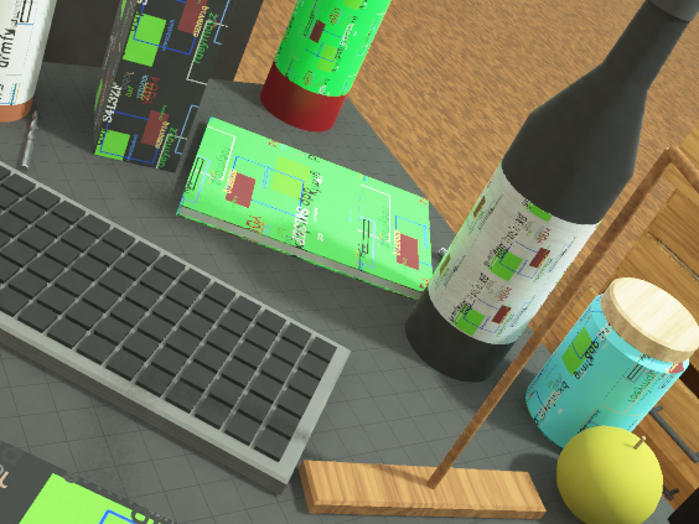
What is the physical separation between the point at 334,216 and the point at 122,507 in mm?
361

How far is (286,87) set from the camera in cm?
82.8

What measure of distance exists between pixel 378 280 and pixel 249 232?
0.105 m

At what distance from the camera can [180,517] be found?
47.9 cm

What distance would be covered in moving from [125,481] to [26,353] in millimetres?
96

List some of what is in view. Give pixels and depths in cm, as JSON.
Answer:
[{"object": "jar", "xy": [614, 362], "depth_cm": 59.5}, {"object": "book", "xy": [309, 209], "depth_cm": 73.1}, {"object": "keyboard", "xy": [67, 289], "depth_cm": 54.7}, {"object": "box", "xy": [164, 45], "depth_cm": 64.1}]

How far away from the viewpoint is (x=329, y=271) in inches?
27.38

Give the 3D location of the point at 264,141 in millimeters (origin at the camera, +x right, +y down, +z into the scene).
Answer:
(-73, -103, 784)

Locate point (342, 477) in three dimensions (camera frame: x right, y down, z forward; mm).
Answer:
(-4, 124, 528)

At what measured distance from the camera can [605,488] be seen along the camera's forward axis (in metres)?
0.563

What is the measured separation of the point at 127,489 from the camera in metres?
0.479

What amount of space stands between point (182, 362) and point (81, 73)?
1.120 ft

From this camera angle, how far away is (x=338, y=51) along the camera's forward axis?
802mm

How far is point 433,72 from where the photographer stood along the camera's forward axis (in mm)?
2812

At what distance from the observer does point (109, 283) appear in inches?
22.27
